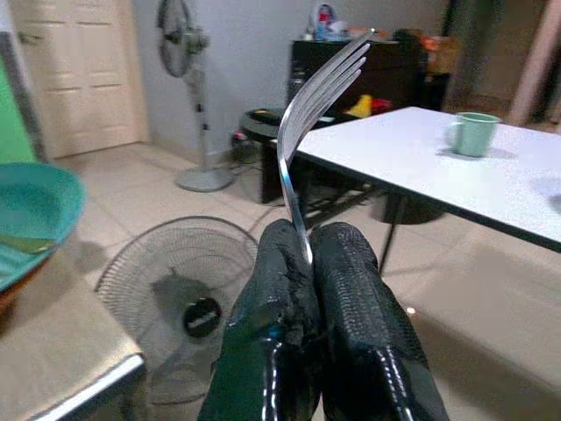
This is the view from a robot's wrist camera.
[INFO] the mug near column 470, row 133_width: 3 inches.
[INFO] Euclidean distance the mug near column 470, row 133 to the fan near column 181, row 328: 28 inches.
